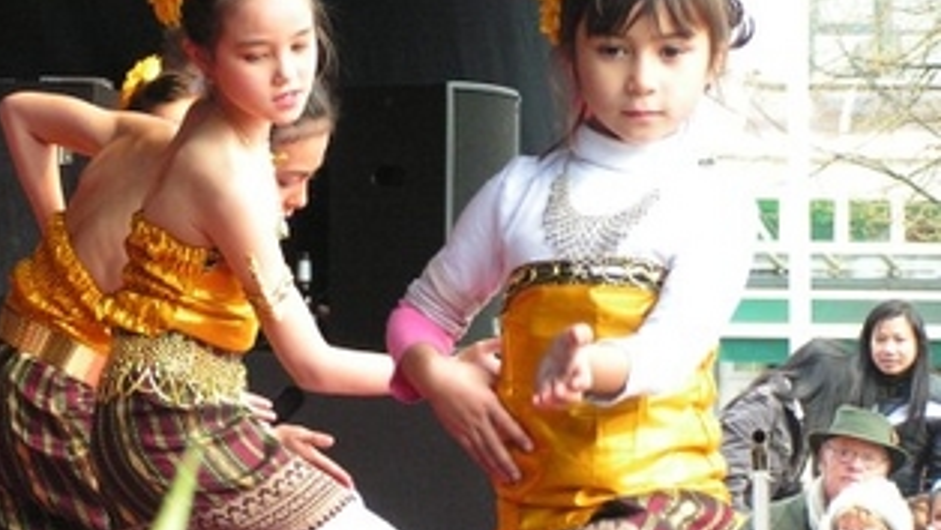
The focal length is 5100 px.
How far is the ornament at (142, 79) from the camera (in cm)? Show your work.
Endpoints: (118, 100), (161, 58)
Physical size ≈ 7.6 cm
Apparent size = √((161 - 118)² + (100 - 58)²) = 60 px
Distance = focal length × physical size / apparent size = 5100 × 7.6 / 60 = 646.0 cm
